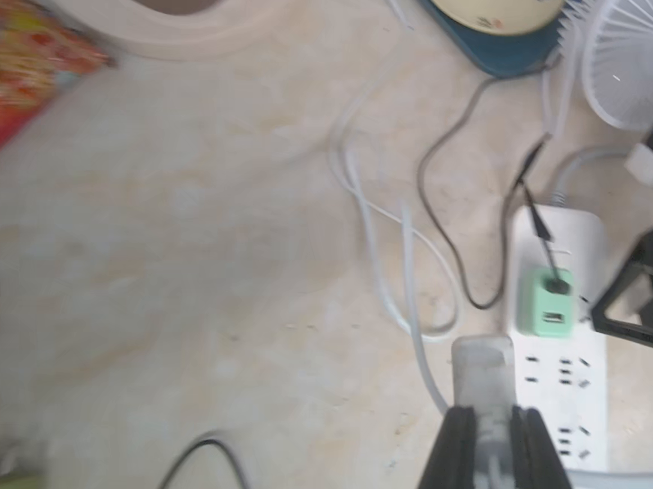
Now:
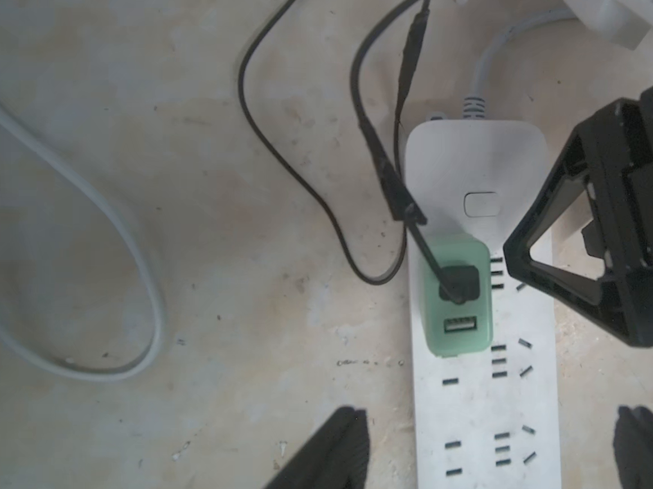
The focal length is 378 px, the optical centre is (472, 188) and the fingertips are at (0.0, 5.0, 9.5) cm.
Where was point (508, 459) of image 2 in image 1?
[568, 450]
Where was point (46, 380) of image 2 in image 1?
[273, 335]
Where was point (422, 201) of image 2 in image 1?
[523, 252]
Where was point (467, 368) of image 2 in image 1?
[543, 369]
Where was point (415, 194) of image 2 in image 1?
[520, 245]
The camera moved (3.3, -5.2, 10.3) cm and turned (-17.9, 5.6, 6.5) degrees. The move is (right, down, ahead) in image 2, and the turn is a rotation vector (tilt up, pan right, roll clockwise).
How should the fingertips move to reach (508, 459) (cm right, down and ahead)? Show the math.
Same point in image 1: (568, 450)
Lens distortion: small
With the camera's turn undone = (568, 450) rotated by (17.9, -5.6, -6.5) degrees = (537, 291)
Disparity in y = 291 - 459 = -168 px
Pixels from centre = 291 - 188 = 103 px
Depth = (focal length × move down - pixels from centre × move ahead) / disparity = (378 × (-5.2) - 103 × 10.3) / (-168) = (-1965.6 - 1060.9) / (-168) = -3026.5 / (-168) = 18.0 cm
Right of the camera ≈ 1.7 cm
Down from the camera ≈ 12.1 cm
From the fingertips = (right, down, depth) - fingertips = (1.7, 12.1, 18.0) - (0.0, 5.0, 9.5) = (1.7, 7.1, 8.5) cm
Between the fingers? no
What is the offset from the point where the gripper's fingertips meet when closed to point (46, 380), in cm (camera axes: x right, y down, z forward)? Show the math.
Same point in image 1: (273, 335)
Lens distortion: small
With the camera's turn undone = (273, 335) rotated by (17.9, -5.6, -6.5) degrees = (252, 237)
Disparity in x = 252 - 46 = 206 px
Pixels from centre = 252 - 472 = -220 px
Depth = (focal length × move right - pixels from centre × move ahead) / disparity = (378 × 3.3 - (-220) × 10.3) / 206 = (1247.4 - (-2266)) / 206 = 3513.4 / 206 = 17.1 cm
Right of the camera ≈ -19.4 cm
Down from the camera ≈ 8.2 cm
From the fingertips = (right, down, depth) - fingertips = (-19.4, 8.2, 17.1) - (0.0, 5.0, 9.5) = (-19.4, 3.2, 7.6) cm
Between the fingers? no
